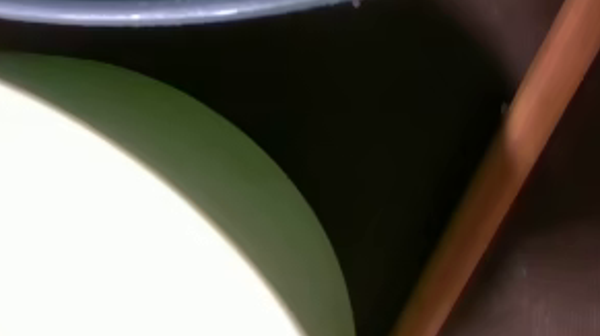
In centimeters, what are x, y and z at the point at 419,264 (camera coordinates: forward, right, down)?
(11.6, 2.1, 1.7)

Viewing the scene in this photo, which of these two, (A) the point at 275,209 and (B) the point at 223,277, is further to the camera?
(B) the point at 223,277

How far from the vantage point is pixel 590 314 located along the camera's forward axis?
4.37 inches

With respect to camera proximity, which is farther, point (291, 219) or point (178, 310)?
point (178, 310)

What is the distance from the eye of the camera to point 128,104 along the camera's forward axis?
0.104 metres

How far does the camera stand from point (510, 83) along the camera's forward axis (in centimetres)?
10.2

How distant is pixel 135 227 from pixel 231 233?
46 millimetres

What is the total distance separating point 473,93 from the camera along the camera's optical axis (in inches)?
4.10

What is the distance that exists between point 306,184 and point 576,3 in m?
0.051

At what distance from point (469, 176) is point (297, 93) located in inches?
1.23

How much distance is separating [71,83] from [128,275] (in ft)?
0.140

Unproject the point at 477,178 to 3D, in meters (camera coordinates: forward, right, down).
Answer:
(0.108, 0.029, 0.002)

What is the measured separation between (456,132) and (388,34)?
0.019m

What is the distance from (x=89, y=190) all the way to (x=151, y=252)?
0.052ft

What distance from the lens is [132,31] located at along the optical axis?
115 mm

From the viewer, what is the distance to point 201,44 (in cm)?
11.3

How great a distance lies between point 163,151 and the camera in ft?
0.303

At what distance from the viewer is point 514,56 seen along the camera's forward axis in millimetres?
100

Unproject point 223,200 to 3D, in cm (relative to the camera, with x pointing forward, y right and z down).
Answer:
(9.1, -1.0, 0.5)

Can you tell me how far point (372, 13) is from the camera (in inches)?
4.11
